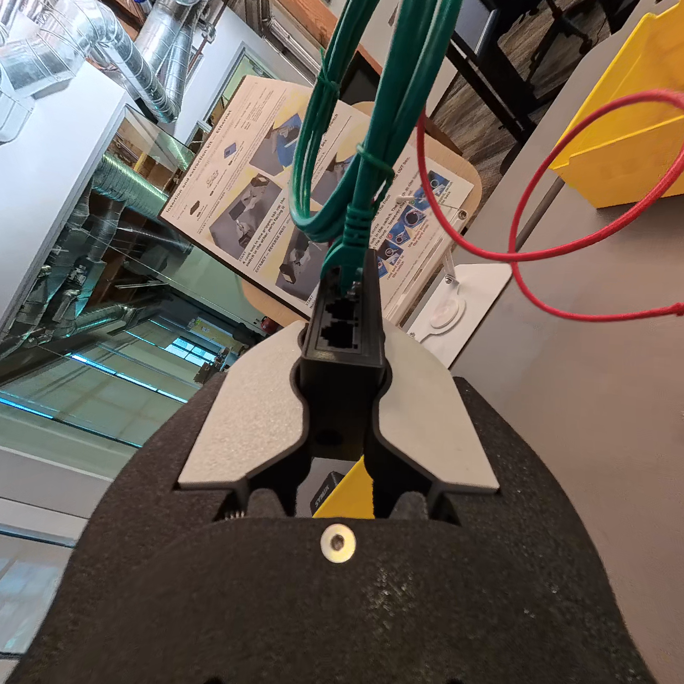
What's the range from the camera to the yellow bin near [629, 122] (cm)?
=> 37.4 cm or so.
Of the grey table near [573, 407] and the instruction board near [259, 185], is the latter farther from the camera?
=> yes
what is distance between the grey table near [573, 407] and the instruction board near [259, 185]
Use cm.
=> Estimated: 49.1 cm.
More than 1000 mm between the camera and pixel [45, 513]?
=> yes
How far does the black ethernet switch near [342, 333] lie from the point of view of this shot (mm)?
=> It's roughly 94 mm from the lens.
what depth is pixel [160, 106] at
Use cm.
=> Its depth is about 256.6 cm.
